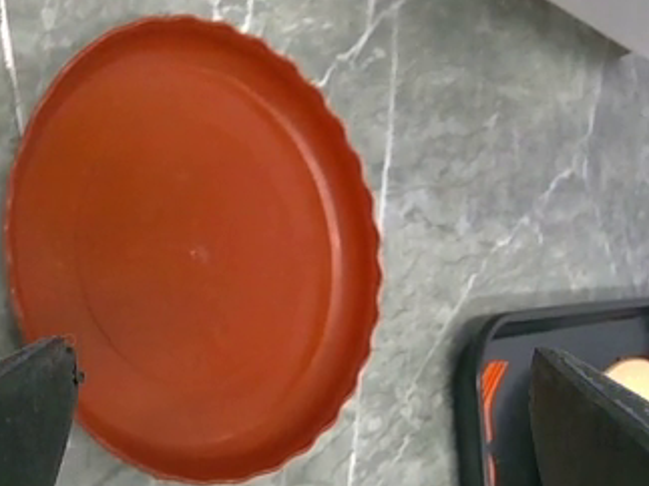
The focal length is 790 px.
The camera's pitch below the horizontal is 43 degrees.
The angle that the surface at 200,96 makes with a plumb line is 87 degrees.
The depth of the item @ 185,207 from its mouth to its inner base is 1.6 cm.
